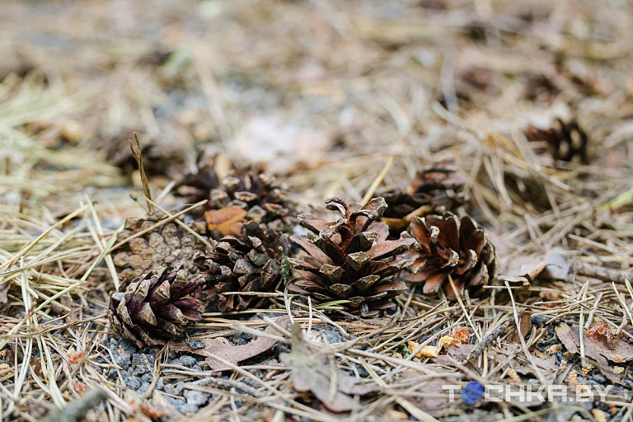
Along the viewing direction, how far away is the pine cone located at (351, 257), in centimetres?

25.8 cm

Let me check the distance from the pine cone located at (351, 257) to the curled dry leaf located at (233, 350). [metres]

0.055 m

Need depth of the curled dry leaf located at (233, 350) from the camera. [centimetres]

25.6 cm

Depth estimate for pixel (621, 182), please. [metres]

0.362 m

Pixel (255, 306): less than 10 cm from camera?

no

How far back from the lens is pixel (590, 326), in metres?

0.265 m

